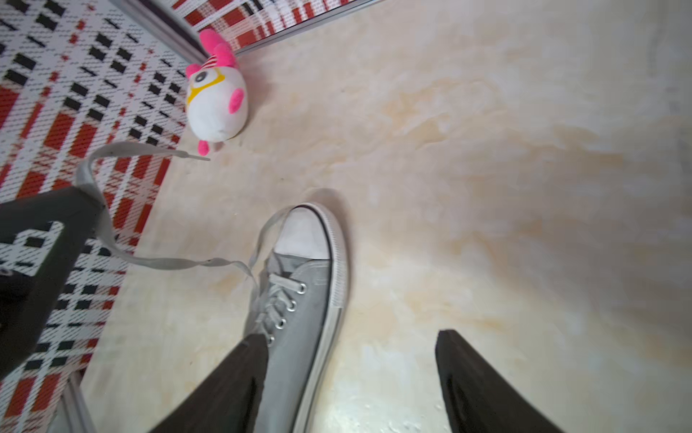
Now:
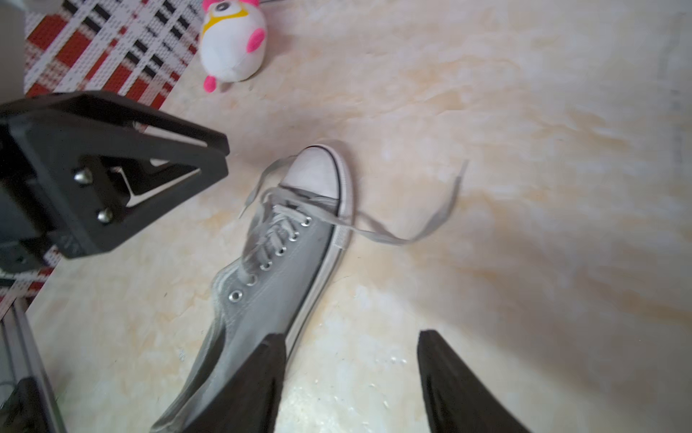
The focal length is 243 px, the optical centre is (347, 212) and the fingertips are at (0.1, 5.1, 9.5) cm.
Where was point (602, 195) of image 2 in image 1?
[603, 223]
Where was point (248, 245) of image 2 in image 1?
[249, 322]
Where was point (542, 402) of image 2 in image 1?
out of view
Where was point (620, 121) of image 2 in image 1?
[614, 134]
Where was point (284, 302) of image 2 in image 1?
[292, 376]
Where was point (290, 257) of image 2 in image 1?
[290, 329]
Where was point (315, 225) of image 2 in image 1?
[310, 291]
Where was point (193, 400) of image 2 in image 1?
out of view
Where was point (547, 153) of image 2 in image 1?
[536, 179]
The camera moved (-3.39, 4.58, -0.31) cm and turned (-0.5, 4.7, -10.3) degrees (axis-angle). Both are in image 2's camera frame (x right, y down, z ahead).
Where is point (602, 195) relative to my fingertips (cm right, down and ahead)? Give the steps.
Same point in image 1: (603, 223)
Lens distortion: small
Corrected for the turn = (603, 223) rotated by (0.5, -4.7, 10.3) degrees = (559, 261)
Disparity in y = 261 - 195 = 66 px
Pixels from centre = 261 - 212 = 49 px
Depth = (focal length * move down - pixels from centre * move ahead) / disparity = (243 * 4.58 - 49 * (-0.31)) / 66 = (1112.94 - (-15.19)) / 66 = 1128.13 / 66 = 17.1 cm
Right of the camera ≈ 18.1 cm
Down from the camera ≈ -1.1 cm
From the fingertips = (right, down, depth) - fingertips = (18.1, -1.1, 17.1) - (0.1, 5.1, 9.5) = (18.0, -6.2, 7.6) cm
Between the fingers? no
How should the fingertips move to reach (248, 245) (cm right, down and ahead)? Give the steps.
Same point in image 1: (249, 322)
Lens distortion: small, but non-square pixels can throw off triangulation
Depth by eye ≈ 21.4 cm
Right of the camera ≈ -8.8 cm
Down from the camera ≈ 2.7 cm
From the fingertips = (right, down, depth) - fingertips = (-8.8, 2.7, 21.4) - (0.1, 5.1, 9.5) = (-8.9, -2.4, 11.9) cm
Between the fingers? no
